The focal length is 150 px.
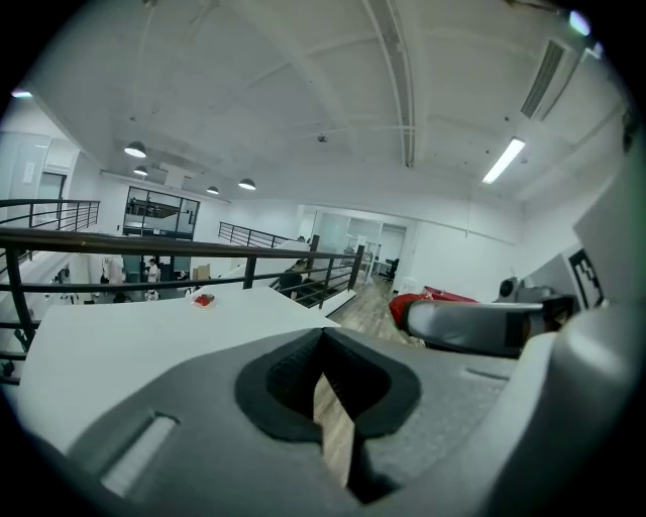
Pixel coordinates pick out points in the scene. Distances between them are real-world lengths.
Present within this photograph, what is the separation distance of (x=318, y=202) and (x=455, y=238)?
3544 mm

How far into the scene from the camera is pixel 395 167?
3229 millimetres

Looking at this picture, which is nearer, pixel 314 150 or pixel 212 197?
pixel 314 150

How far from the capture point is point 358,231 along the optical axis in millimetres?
5753

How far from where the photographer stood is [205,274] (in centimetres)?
673.2

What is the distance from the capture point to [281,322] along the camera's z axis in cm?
67.2

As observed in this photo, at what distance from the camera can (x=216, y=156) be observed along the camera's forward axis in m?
4.074

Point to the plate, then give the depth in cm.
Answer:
(203,298), 58.8 cm

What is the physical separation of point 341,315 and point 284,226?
3875 mm

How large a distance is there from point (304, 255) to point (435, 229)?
9.958 ft

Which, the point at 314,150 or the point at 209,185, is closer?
the point at 314,150

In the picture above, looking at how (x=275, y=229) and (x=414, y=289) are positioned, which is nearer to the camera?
(x=414, y=289)

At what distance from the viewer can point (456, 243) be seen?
2.671 m

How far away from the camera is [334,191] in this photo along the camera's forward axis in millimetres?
3960

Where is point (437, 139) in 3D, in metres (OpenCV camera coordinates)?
(2.160, -2.150, 2.038)

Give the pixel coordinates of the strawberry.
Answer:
(397, 304)

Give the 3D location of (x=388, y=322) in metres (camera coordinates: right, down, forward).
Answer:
(1.207, 1.261, 2.532)

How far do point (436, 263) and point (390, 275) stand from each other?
3.623 m

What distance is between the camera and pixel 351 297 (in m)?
3.371
